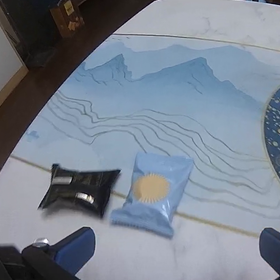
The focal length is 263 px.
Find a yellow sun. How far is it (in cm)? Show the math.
Pixel: (152, 194)
Opposite edges: (133, 194), (168, 181)
Size in the image = sqrt((168 - 133)^2 + (194 - 181)^2) = 37 px
Actual size ≈ 3.5 cm
Distance = focal length * actual size / size in the image = 263 * 3.5 / 37 = 24.9 cm
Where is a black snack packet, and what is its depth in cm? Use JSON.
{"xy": [80, 192], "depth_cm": 24.3}
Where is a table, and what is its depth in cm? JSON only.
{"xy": [219, 18], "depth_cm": 43.0}
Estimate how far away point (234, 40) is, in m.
0.385
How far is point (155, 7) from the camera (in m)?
0.485
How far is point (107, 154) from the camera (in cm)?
29.6
